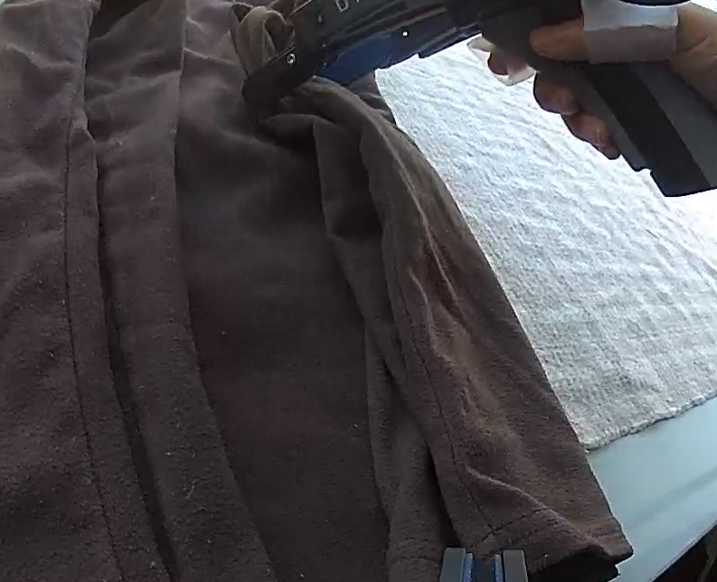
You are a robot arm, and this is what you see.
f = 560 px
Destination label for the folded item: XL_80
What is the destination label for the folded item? XL_80
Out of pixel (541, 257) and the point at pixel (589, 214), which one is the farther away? the point at pixel (589, 214)
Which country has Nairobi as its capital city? Kenya
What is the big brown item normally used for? Wearing as clothing
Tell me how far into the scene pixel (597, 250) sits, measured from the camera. 36.6 cm
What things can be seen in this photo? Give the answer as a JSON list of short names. ["dark brown garment", "white textured cloth", "hand", "black handheld device", "gripper tips", "pale table surface"]
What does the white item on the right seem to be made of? Woven fabric
